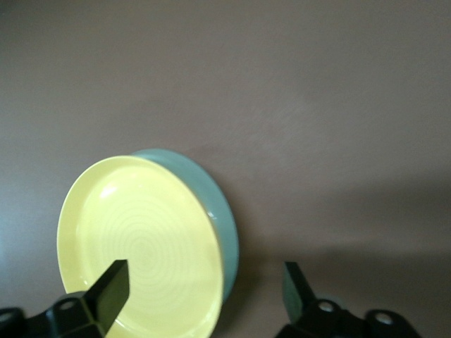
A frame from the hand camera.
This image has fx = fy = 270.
Measured from the fingertips, the yellow plate at pixel (129, 210) is 13.7 centimeters away.
